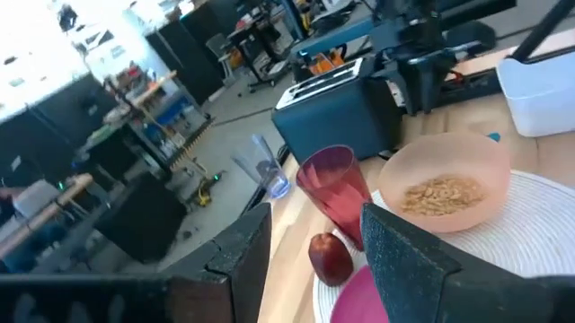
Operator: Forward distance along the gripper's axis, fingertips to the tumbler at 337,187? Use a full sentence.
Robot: Only counting the approach direction, the tumbler at 337,187 is forward of the fingertip plane by 24.4 centimetres.
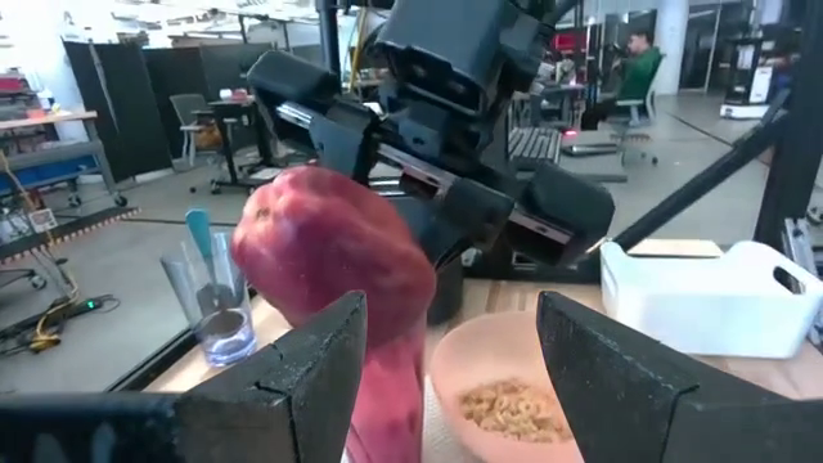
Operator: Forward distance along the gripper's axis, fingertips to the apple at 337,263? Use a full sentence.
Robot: Only counting the approach direction, the apple at 337,263 is forward of the fingertip plane by 3.1 centimetres.
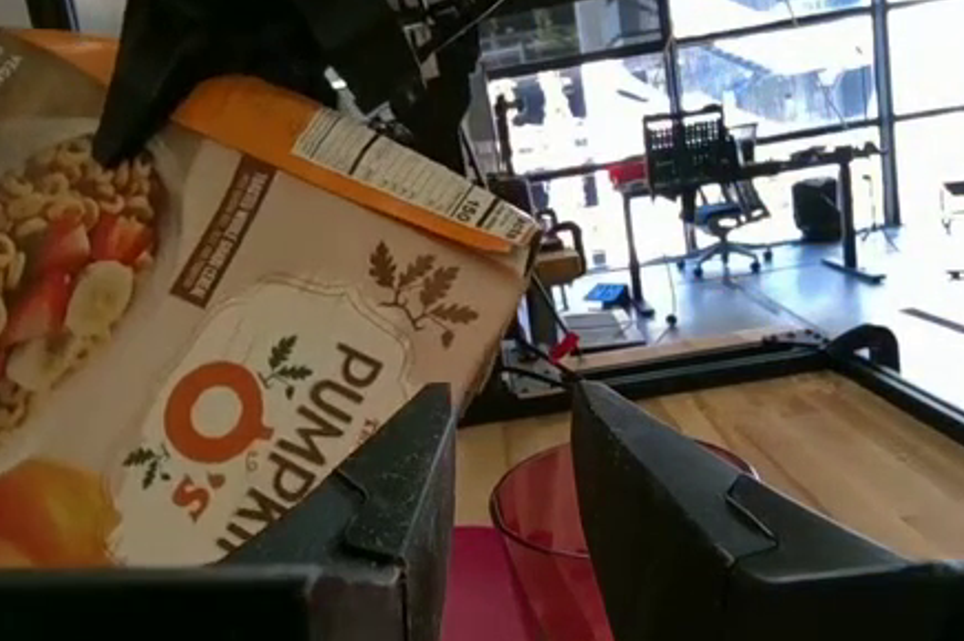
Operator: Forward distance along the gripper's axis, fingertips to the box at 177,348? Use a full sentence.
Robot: Only counting the approach direction, the box at 177,348 is forward of the fingertip plane by 15.3 centimetres.
